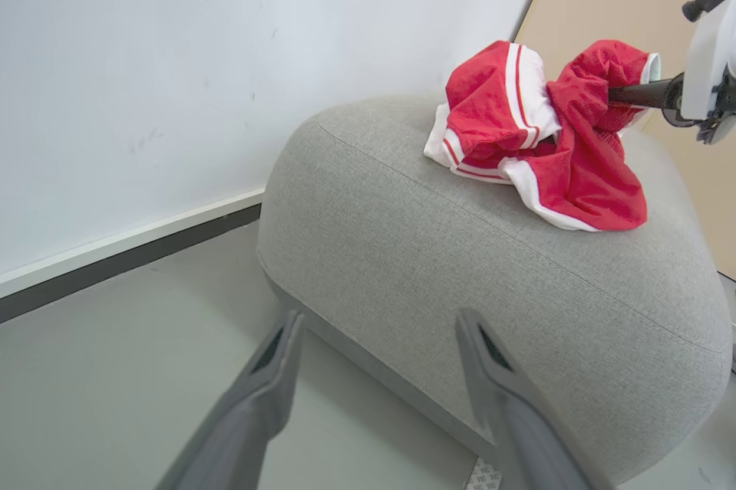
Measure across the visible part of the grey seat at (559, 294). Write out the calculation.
Physical size ~ 54.4 cm
Edge pixels: (258, 236), (730, 328)
Apparent size = sqrt((730 - 258)**2 + (328 - 236)**2) = 481 px
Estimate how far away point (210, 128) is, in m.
0.580
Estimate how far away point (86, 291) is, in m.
0.547
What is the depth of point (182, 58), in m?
0.482
